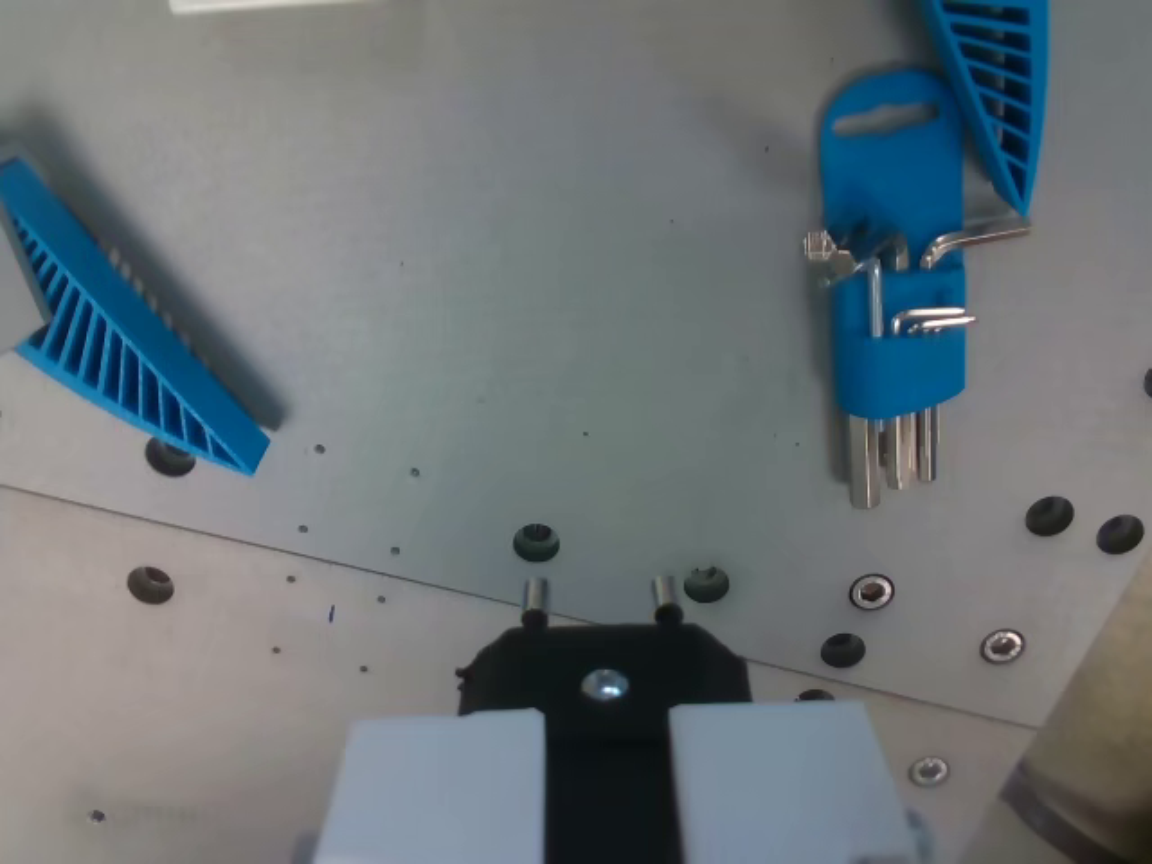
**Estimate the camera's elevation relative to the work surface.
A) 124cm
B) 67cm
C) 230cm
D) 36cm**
D

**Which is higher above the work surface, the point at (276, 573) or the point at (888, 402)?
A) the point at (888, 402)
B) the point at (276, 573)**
A

